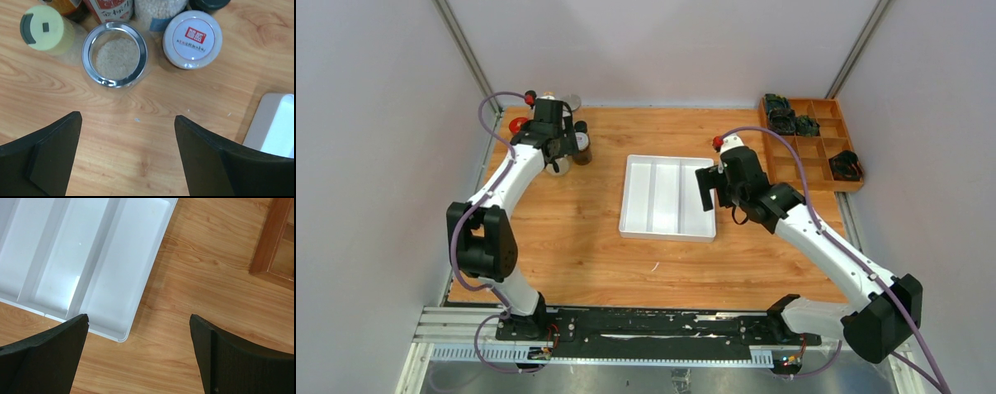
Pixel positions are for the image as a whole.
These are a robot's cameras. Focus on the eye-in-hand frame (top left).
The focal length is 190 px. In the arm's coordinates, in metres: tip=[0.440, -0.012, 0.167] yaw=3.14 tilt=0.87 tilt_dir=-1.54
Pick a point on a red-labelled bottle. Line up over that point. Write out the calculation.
Red-labelled bottle: pixel (108, 1)
Where the gripper would land: (131, 105)
Error right in the picture ≈ -0.023 m
Error up in the picture ≈ 0.109 m
Picture right, in the arm's axes = (cos(yaw), sin(yaw)) = (cos(3.14), sin(3.14)) = (-1.000, 0.002)
Picture up, in the arm's axes = (-sin(yaw), cos(yaw)) = (-0.002, -1.000)
Move = error right × picture right + error up × picture up = -0.023 × (-1.000, 0.002) + 0.109 × (-0.002, -1.000) = (0.023, -0.109) m
Goal = tip + move = (0.440, -0.012) + (0.023, -0.109) = (0.463, -0.121) m
Distance to move = √(0.023² + (-0.109)²) = 0.111 m
Lined up before moving (within 0.02 m)? 0.111 ≥ 0.02, so no
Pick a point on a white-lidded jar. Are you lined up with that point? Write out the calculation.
White-lidded jar: pixel (192, 39)
Where the gripper would land: (131, 105)
Error right in the picture ≈ 0.065 m
Error up in the picture ≈ 0.077 m
Picture right, in the arm's axes = (cos(yaw), sin(yaw)) = (cos(3.14), sin(3.14)) = (-1.000, 0.002)
Picture up, in the arm's axes = (-sin(yaw), cos(yaw)) = (-0.002, -1.000)
Move = error right × picture right + error up × picture up = 0.065 × (-1.000, 0.002) + 0.077 × (-0.002, -1.000) = (-0.065, -0.077) m
Goal = tip + move = (0.440, -0.012) + (-0.065, -0.077) = (0.375, -0.089) m
Distance to move = √((-0.065)² + (-0.077)²) = 0.101 m
Lined up (within 0.02 m)? 0.101 ≥ 0.02, so no
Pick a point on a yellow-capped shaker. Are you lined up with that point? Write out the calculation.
Yellow-capped shaker: pixel (44, 29)
Where the gripper would land: (131, 105)
Error right in the picture ≈ -0.087 m
Error up in the picture ≈ 0.083 m
Picture right, in the arm's axes = (cos(yaw), sin(yaw)) = (cos(3.14), sin(3.14)) = (-1.000, 0.002)
Picture up, in the arm's axes = (-sin(yaw), cos(yaw)) = (-0.002, -1.000)
Move = error right × picture right + error up × picture up = -0.087 × (-1.000, 0.002) + 0.083 × (-0.002, -1.000) = (0.087, -0.083) m
Goal = tip + move = (0.440, -0.012) + (0.087, -0.083) = (0.527, -0.095) m
Distance to move = √(0.087² + (-0.083)²) = 0.120 m
Lined up (within 0.02 m)? 0.120 ≥ 0.02, so no
